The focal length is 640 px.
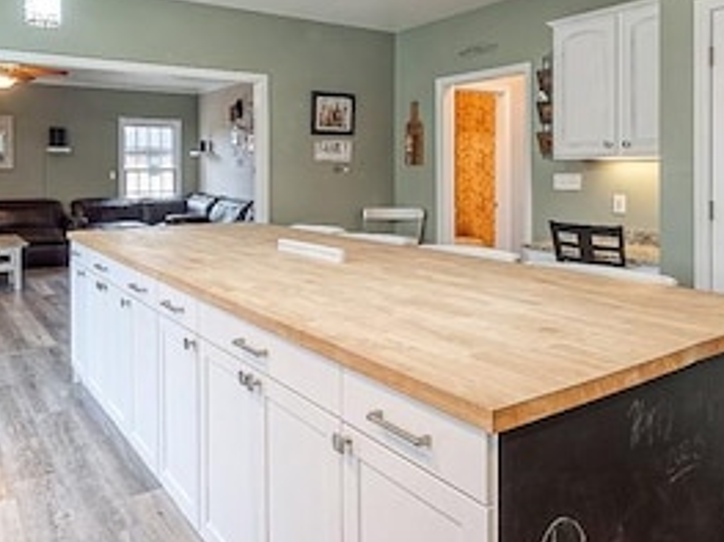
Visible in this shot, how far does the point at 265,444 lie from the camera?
1701 millimetres

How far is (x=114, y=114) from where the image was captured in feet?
28.6

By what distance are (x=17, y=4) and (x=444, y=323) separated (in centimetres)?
375

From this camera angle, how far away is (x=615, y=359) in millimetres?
1306

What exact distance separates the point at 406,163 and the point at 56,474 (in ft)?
13.5

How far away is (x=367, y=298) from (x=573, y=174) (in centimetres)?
323

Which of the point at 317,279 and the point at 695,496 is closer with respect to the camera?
the point at 695,496

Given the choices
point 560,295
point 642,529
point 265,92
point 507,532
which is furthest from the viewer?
point 265,92

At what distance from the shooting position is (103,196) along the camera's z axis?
28.9 feet

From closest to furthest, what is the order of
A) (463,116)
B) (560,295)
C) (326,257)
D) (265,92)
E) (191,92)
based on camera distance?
(560,295) < (326,257) < (265,92) < (463,116) < (191,92)

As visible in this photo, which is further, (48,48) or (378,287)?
(48,48)

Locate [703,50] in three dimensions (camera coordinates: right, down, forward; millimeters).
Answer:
(1563, -1066, 3091)

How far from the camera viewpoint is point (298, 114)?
5.26m

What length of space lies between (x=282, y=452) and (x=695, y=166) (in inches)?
101

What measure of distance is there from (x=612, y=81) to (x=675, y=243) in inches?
44.2

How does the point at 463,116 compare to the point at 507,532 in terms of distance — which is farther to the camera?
the point at 463,116

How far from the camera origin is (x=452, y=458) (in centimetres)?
114

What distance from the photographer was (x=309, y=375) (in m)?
1.49

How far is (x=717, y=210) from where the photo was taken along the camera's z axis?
319 cm

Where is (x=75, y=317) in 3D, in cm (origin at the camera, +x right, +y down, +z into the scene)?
(-166, 24, 352)

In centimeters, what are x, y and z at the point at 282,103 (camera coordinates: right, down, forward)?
(-71, -145, 515)

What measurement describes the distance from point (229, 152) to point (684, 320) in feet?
24.4

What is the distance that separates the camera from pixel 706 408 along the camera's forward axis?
1509mm
